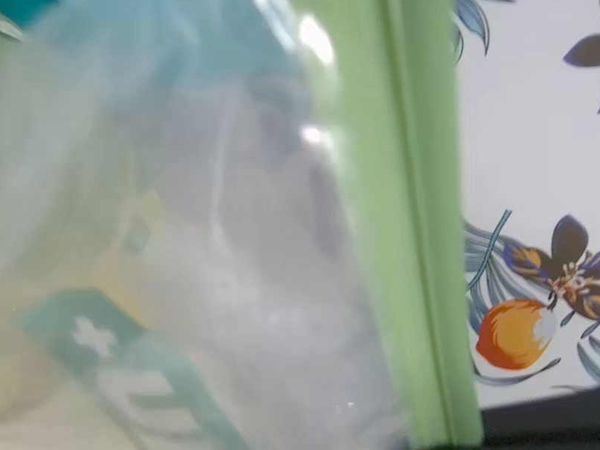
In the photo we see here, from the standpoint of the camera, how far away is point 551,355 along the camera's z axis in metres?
0.662

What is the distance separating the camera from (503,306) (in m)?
0.675

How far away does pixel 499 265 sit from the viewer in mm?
672

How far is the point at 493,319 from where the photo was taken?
0.680 m

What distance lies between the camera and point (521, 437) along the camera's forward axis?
0.116 meters

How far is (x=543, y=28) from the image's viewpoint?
2.072ft

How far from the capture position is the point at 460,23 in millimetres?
658
